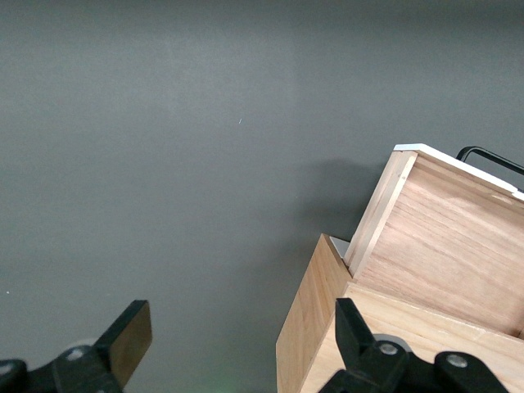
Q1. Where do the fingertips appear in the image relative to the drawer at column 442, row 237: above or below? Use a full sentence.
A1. The fingertips appear below the drawer at column 442, row 237 in the image.

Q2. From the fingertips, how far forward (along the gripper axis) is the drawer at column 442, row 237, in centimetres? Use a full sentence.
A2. Counting only the direction the gripper points, the drawer at column 442, row 237 is ahead of the jaw tips by 31.9 cm.

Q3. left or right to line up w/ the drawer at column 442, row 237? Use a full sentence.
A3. In this image, the drawer at column 442, row 237 sits on the gripper's right.

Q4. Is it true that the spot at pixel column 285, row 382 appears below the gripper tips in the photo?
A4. Yes.

